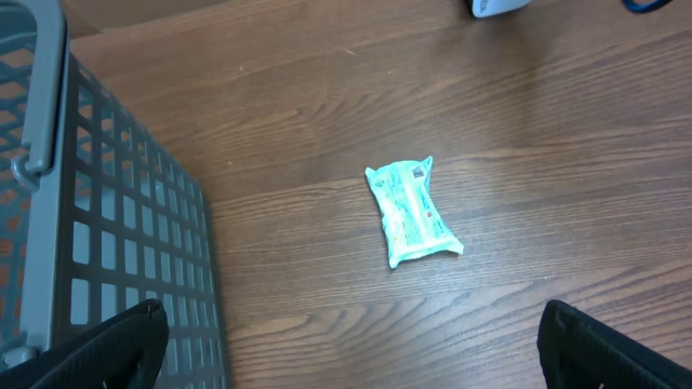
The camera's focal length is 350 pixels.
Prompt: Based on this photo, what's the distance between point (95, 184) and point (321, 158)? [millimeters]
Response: 275 mm

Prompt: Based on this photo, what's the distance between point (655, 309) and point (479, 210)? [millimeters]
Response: 197 mm

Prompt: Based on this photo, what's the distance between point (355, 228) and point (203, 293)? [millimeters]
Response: 184 mm

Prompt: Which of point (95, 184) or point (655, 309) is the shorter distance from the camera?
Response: point (95, 184)

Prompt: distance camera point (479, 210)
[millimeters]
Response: 417 mm

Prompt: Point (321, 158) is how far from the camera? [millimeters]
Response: 474 mm

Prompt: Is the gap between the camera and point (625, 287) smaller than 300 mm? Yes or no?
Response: no

